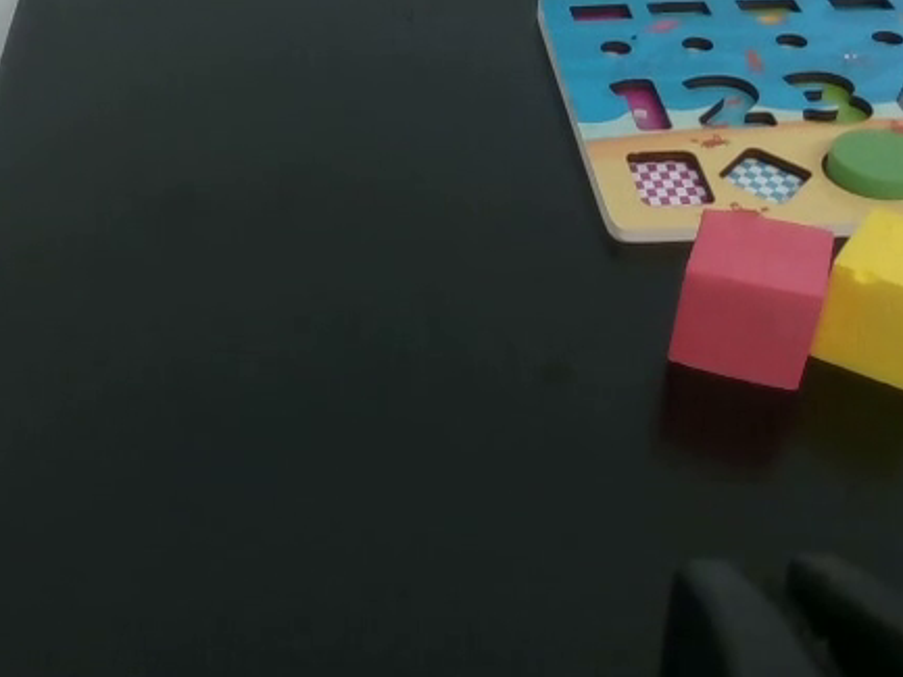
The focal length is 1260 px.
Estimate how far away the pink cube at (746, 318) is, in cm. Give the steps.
Actual span ≈ 5.1 cm
Endpoints: (732, 377), (771, 219)
Span in the image = sqrt((771 - 732)^2 + (377 - 219)^2) = 163 px
Distance = focal length * actual span / span in the image = 1260 * 5.1 / 163 = 39.4 cm
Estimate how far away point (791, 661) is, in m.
0.092
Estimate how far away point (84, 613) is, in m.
0.333
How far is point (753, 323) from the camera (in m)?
0.387
